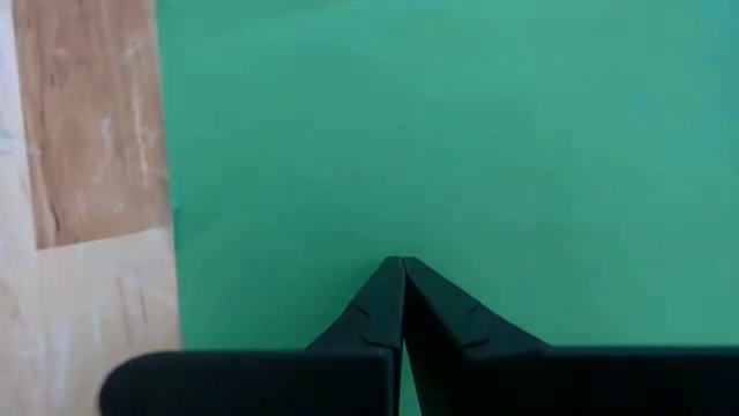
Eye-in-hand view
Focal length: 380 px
Input: depth of the point at (249, 221)
Give it in centimeters. No need to be exact. Format: JSON
Output: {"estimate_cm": 11}
Input: If you stretched a string from the point at (358, 210) straight to the point at (252, 112), how long would it be (centimeters)? No need to be exact. Format: JSON
Output: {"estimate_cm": 4}
Input: Please compute the straight-line distance between the point at (249, 221) and the point at (441, 201). Give it in centimeters. No need to be exact. Format: JSON
Output: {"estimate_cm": 6}
Input: distance from camera to the point at (485, 247) (centimeters)? No need to be exact. Format: JSON
Output: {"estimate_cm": 12}
Input: The point at (111, 131) — depth (centimeters)? No need to be exact. Format: JSON
Output: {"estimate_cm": 10}
Input: is the point at (165, 105) closer than 20 cm to the camera
Format: JSON
Output: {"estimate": true}
Input: Give the depth of the point at (441, 201) relative to the camera. Give it in centimeters. No need to be exact. Format: JSON
Output: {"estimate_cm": 12}
Input: Estimate depth: the point at (358, 210). Give it in centimeters. No need to be exact. Format: JSON
Output: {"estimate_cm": 11}
